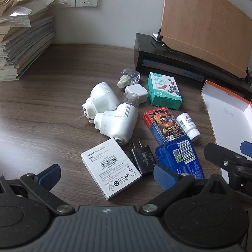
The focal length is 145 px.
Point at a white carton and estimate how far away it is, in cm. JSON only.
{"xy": [110, 168], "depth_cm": 20.3}
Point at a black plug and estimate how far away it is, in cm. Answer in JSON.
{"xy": [141, 158], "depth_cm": 21.9}
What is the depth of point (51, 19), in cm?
40.4
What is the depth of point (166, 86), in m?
0.320
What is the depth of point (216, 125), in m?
0.301
